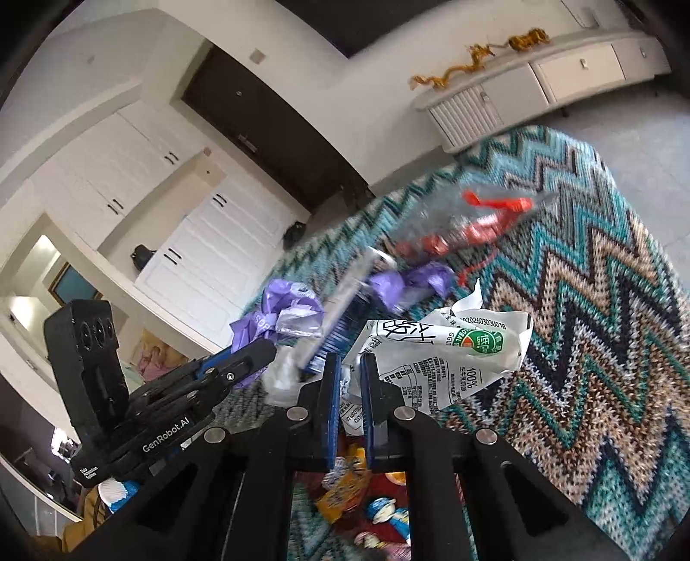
How far off is the crumpled white printed wrapper from whoever took this picture? Answer in a sentence.
=> The crumpled white printed wrapper lies at roughly 125 mm from the camera.
Compute the depth of pixel [542, 152] in camera coordinates. Tell me briefly.
=> The camera sees pixel [542, 152] at a depth of 202 mm.
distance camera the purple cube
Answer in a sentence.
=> I don't see the purple cube anywhere in the frame.
